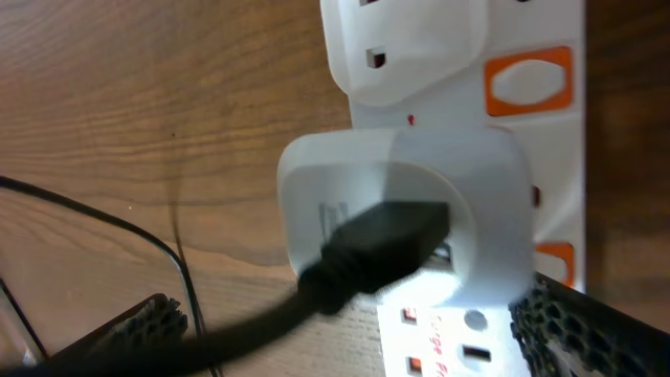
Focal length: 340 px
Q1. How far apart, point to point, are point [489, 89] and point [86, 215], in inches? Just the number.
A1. 12.6

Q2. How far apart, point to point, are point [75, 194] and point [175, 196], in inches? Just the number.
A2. 5.3

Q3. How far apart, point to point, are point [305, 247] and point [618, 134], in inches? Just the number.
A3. 3.9

